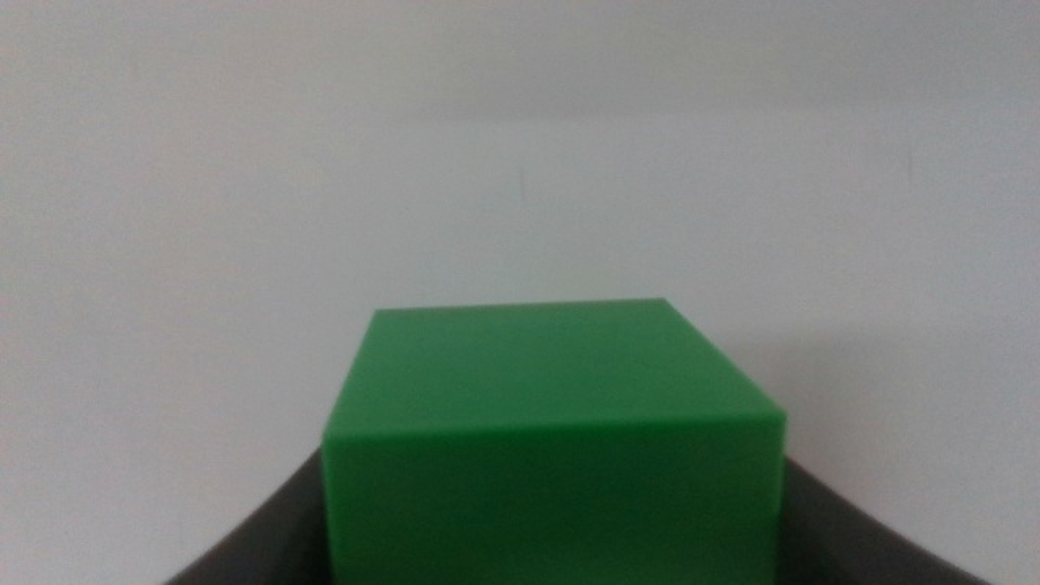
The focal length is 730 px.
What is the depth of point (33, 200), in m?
0.189
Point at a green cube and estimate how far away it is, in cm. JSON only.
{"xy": [554, 437], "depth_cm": 8.6}
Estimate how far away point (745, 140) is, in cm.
19.9
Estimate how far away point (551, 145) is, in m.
0.196
